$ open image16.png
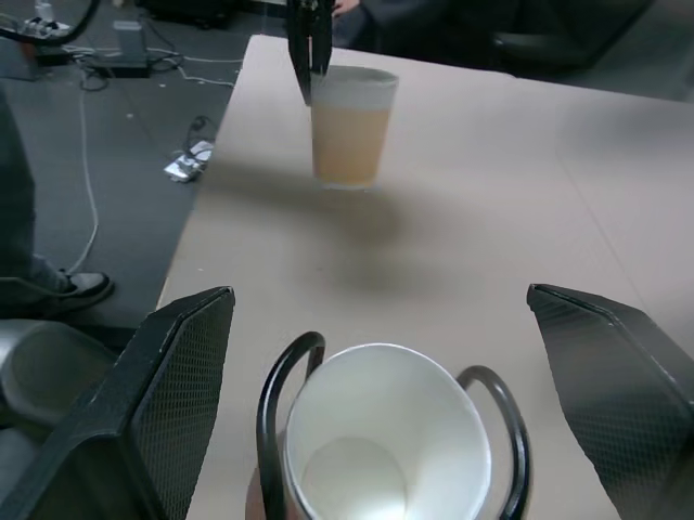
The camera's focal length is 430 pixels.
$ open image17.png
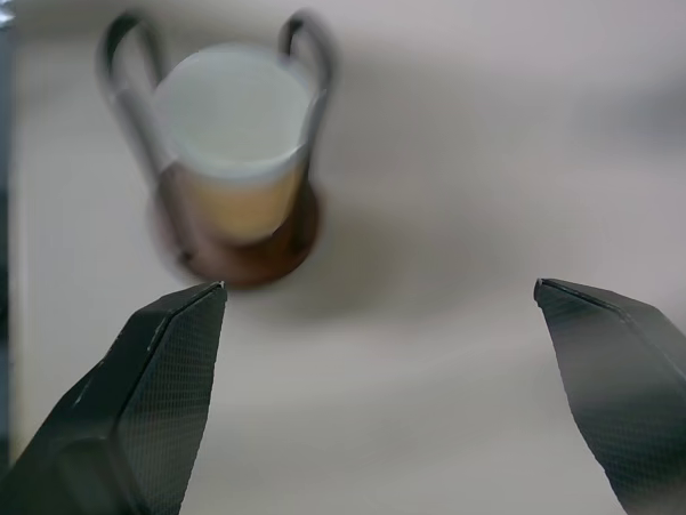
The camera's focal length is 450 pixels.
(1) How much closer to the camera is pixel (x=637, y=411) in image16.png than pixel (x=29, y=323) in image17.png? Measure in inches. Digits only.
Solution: 7.1
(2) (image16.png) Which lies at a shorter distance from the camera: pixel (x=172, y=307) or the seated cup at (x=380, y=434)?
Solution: pixel (x=172, y=307)
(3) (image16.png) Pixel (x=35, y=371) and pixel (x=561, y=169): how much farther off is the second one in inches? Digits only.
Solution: 5.4
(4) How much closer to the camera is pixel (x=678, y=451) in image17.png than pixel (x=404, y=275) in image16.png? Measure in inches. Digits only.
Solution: 10.9
